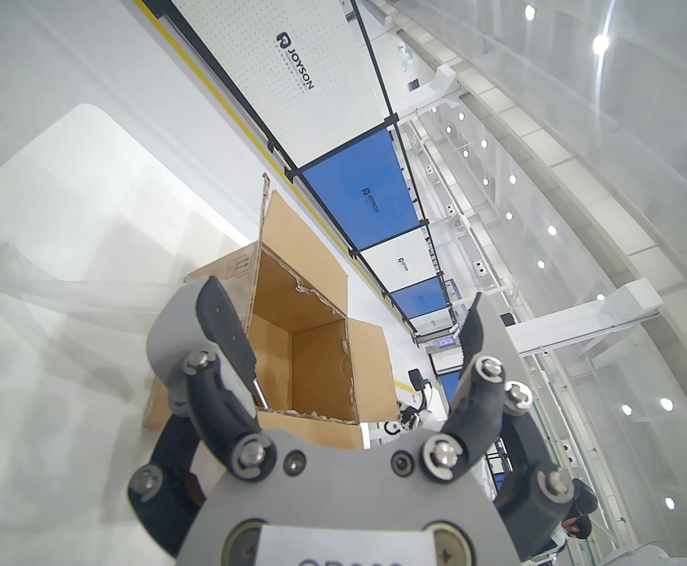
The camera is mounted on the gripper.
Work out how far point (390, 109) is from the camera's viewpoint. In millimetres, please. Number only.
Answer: 2192
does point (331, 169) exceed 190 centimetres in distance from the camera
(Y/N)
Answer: Y
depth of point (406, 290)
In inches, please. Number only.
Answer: 181.7
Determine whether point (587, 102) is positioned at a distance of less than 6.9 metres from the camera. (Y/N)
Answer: Y
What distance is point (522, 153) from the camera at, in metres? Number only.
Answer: 5.607
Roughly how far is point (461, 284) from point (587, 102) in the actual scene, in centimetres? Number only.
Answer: 424.0
